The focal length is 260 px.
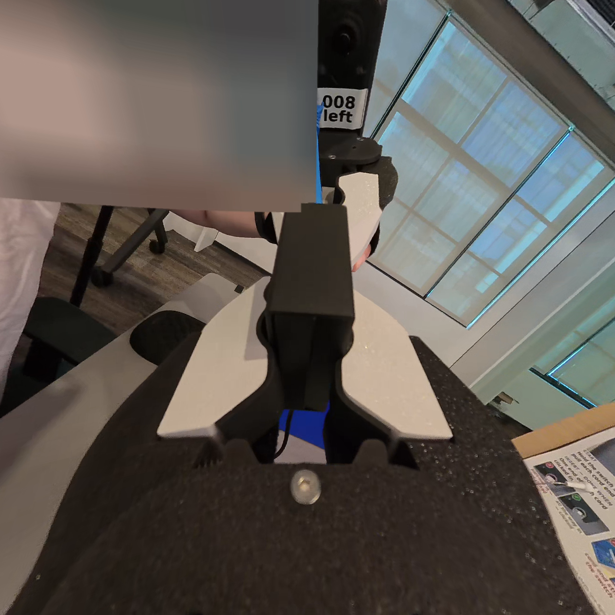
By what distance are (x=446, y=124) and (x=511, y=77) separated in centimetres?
60.7

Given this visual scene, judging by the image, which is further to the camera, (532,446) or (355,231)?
(532,446)

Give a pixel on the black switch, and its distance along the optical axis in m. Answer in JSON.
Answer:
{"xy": [313, 266], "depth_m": 0.081}

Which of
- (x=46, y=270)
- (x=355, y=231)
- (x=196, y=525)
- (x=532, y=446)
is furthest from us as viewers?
(x=46, y=270)

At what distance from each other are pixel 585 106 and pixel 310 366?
3.832 m

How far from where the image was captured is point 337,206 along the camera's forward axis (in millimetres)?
103

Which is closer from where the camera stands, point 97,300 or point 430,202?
point 97,300

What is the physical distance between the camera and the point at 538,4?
63.37 inches

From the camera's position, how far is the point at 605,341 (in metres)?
3.349

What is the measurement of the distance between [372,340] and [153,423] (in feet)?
0.221

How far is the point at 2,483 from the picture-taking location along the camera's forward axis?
214 millimetres

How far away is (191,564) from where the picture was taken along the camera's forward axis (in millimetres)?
39

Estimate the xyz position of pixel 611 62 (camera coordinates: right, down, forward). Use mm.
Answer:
(1924, -1548, 1631)

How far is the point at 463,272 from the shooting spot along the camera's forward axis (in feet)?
9.988

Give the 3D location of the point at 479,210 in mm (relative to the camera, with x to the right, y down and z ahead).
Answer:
(1860, -1048, 2782)

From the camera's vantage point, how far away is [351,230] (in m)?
0.143

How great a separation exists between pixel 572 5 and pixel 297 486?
2.728 metres

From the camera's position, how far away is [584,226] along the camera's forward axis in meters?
2.752
